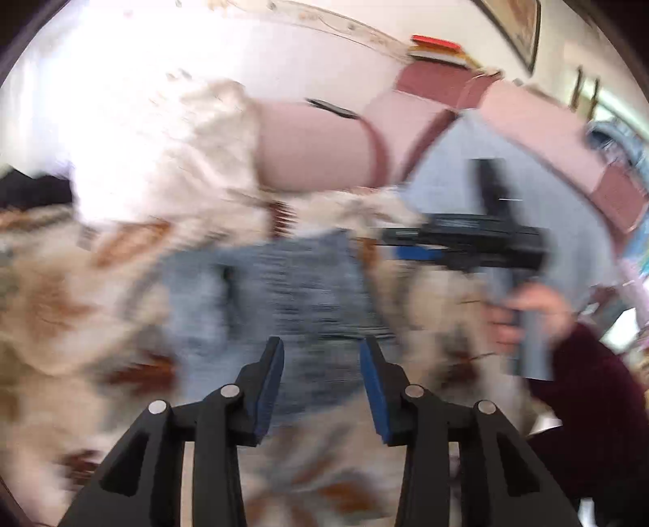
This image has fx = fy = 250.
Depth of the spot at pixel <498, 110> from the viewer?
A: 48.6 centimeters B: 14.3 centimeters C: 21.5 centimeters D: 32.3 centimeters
A
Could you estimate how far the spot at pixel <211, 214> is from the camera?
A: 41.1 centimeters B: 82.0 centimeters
A
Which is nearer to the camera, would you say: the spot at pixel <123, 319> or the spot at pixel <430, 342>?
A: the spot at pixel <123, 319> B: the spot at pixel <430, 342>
A
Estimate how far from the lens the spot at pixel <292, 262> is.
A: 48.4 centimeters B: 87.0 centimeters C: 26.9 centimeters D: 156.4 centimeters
C
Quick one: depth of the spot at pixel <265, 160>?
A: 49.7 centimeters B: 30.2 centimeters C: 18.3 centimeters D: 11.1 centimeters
A
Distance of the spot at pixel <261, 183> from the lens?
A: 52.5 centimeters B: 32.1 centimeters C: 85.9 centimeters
A
